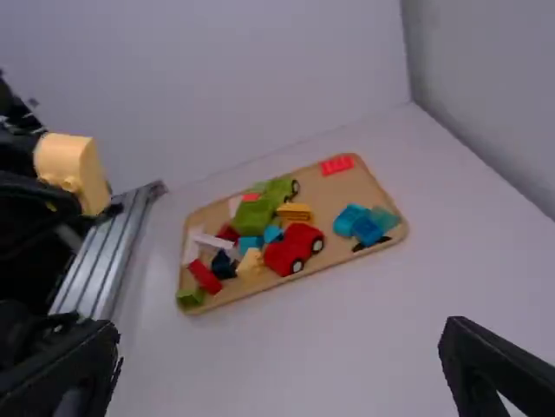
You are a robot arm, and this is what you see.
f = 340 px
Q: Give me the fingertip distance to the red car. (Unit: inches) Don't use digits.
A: Seventeen inches.
